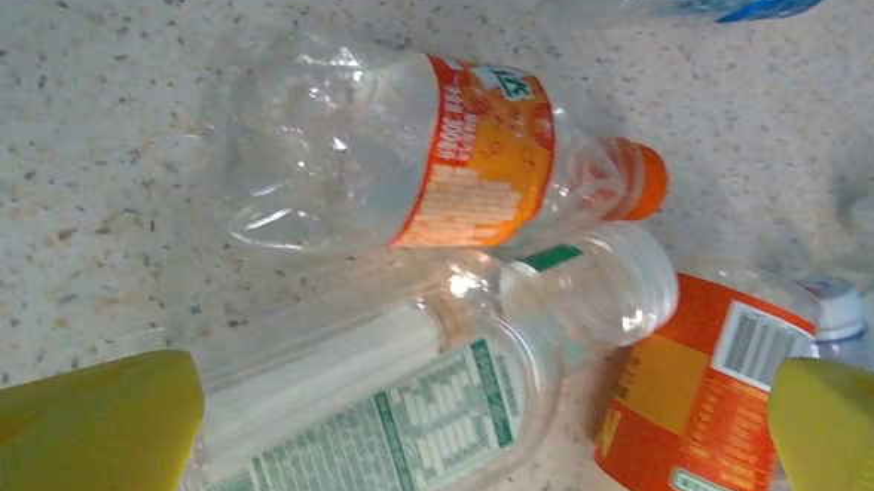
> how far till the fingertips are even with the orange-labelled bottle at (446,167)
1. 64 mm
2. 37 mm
1
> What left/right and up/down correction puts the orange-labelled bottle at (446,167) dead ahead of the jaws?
10 mm left, 7 mm up
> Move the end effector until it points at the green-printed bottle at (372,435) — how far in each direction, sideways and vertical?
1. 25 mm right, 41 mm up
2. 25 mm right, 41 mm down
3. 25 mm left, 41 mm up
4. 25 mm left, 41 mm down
4
